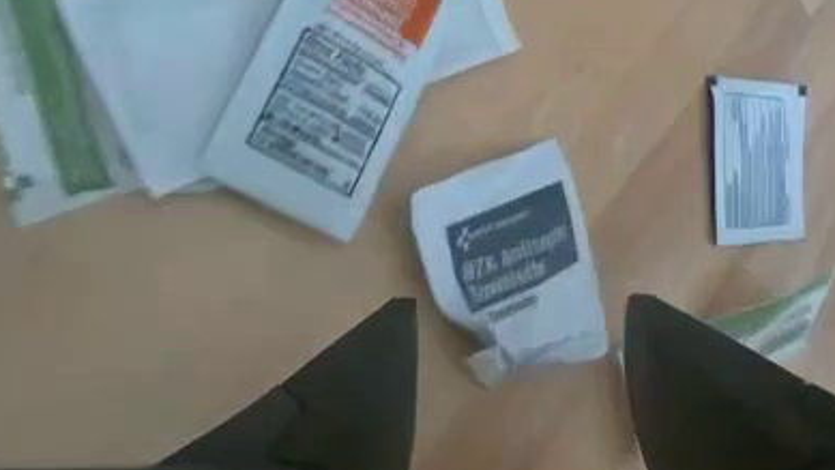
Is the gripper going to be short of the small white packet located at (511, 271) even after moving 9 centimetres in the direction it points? no
